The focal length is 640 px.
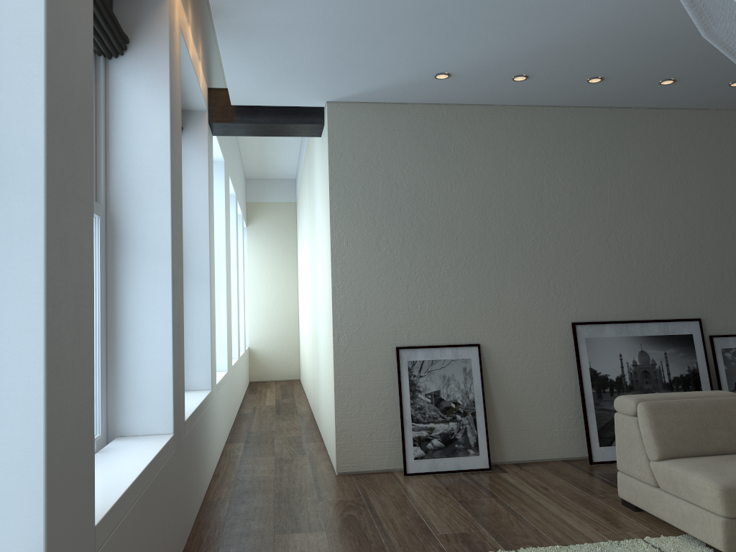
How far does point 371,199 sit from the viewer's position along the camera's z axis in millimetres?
5201

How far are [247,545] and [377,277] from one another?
232cm

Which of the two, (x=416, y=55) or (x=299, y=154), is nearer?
(x=416, y=55)

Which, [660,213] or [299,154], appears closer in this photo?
[660,213]

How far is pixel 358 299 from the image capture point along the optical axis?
5137 millimetres

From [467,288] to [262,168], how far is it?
23.7ft

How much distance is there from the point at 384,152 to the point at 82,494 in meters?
3.97

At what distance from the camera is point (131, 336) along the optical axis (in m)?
3.26

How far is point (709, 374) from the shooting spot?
5416mm

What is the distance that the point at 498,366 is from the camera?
5.27m

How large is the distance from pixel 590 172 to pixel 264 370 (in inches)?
328

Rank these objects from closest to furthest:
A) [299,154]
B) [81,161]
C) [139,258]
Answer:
[81,161]
[139,258]
[299,154]

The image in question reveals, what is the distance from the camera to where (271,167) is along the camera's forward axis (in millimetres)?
11531

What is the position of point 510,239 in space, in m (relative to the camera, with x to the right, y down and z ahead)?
(1.20, -0.30, 5.35)

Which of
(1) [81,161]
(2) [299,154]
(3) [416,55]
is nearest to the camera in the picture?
(1) [81,161]

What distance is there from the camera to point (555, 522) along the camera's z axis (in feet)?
12.3

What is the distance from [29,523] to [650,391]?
4993 mm

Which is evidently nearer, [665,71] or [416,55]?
[416,55]

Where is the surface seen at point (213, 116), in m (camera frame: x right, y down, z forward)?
(-1.29, -1.34, 5.34)

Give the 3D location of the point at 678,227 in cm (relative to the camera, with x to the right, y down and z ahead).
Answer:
(272, -42, 558)

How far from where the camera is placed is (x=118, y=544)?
2.09m

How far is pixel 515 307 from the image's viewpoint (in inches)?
210

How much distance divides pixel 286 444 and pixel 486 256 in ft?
8.91
